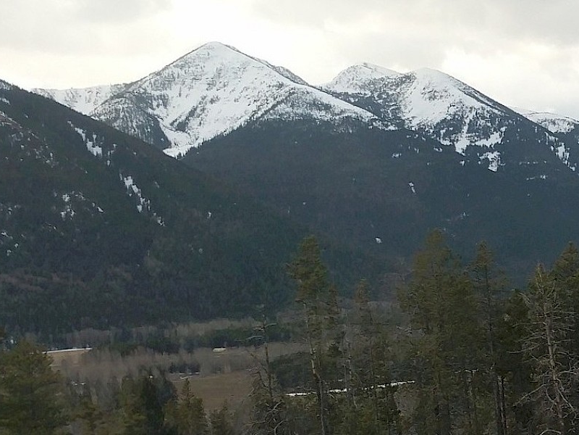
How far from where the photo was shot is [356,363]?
36329 millimetres

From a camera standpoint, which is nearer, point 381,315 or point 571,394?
point 571,394

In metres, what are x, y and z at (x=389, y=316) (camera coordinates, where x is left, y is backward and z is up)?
(-4.84, -36.74, -4.75)

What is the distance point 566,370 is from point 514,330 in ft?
12.9

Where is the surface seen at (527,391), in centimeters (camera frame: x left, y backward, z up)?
(-920, -2909, -674)

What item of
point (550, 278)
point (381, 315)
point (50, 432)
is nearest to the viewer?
point (50, 432)

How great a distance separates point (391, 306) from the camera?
4352 cm

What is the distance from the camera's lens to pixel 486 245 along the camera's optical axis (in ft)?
95.4

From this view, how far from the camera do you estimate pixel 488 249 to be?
29049mm

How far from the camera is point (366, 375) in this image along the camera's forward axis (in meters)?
34.3

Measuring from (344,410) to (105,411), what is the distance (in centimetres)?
1209

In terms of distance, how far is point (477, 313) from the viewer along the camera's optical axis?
28.0 meters

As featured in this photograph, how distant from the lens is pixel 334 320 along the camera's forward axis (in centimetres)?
2979

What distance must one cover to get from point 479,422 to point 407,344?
6.88 metres

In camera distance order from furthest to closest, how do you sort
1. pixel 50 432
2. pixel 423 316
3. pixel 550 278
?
pixel 423 316, pixel 550 278, pixel 50 432

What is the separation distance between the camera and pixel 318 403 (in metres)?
31.7

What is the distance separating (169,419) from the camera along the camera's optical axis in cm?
4273

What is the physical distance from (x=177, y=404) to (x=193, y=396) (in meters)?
1.13

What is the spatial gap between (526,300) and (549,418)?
4069 millimetres

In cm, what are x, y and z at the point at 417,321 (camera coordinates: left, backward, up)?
(-522, -3105, -423)

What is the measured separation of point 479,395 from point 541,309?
12360 mm

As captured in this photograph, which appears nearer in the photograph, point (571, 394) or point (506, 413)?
point (571, 394)

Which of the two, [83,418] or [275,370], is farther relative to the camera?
[275,370]
